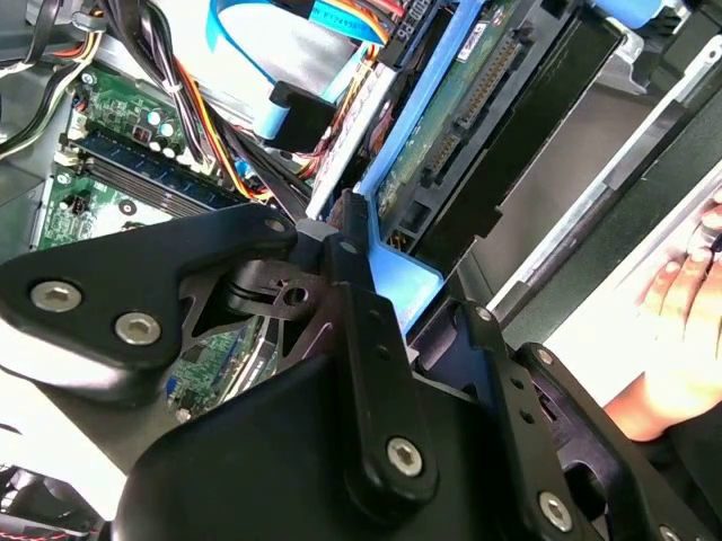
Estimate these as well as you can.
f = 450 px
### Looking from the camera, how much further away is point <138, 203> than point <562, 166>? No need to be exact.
It's 10 centimetres deeper.

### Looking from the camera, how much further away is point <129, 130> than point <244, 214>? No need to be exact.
It's 18 centimetres deeper.

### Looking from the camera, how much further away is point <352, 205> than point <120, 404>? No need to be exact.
It's 8 centimetres deeper.

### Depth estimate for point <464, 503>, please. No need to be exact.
Looks like 7 centimetres.

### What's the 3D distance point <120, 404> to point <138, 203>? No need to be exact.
I'd say 28 centimetres.

